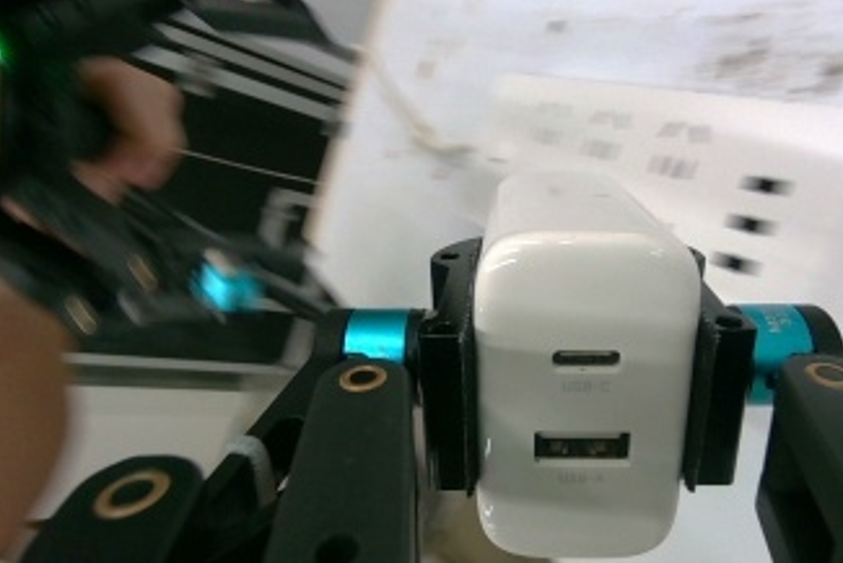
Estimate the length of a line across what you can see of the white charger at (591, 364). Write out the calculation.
Real size: about 3.0 cm
Edge pixels: (478, 364), (691, 364)
Apparent size = 691 - 478 = 213 px
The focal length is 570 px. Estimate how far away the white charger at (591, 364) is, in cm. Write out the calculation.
Distance from the camera = focal length * real size / apparent size = 570 * 3.0 / 213 = 8.0 cm
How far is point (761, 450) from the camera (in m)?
0.198
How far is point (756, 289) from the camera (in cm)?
18.2
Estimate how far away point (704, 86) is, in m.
0.248
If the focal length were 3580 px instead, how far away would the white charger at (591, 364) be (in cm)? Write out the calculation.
Distance from the camera = focal length * real size / apparent size = 3580 * 3.0 / 213 = 50.4 cm
